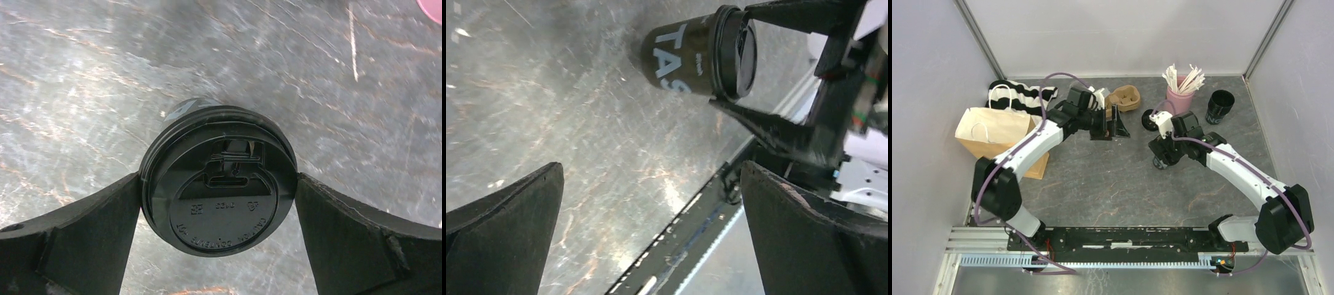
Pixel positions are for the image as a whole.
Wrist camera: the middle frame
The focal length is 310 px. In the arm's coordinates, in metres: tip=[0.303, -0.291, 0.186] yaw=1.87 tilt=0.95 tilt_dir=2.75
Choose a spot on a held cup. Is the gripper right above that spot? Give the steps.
Held cup: at (682, 55)
Going straight down, the gripper lands at: (522, 120)
Gap right in the picture ≈ 0.122 m
Gap up in the picture ≈ 0.056 m
Picture right, in the arm's axes = (cos(yaw), sin(yaw)) = (cos(1.87), sin(1.87)) = (-0.295, 0.956)
Picture up, in the arm's axes = (-sin(yaw), cos(yaw)) = (-0.956, -0.295)
Move = gap right × picture right + gap up × picture up = 0.122 × (-0.295, 0.956) + 0.056 × (-0.956, -0.295) = (-0.090, 0.100) m
Target = tip + move = (0.303, -0.291) + (-0.090, 0.100) = (0.213, -0.191) m
Length of the move = √((-0.090)² + 0.100²) = 0.135 m
Lined up (within 0.02 m)? 0.135 ≥ 0.02, so no
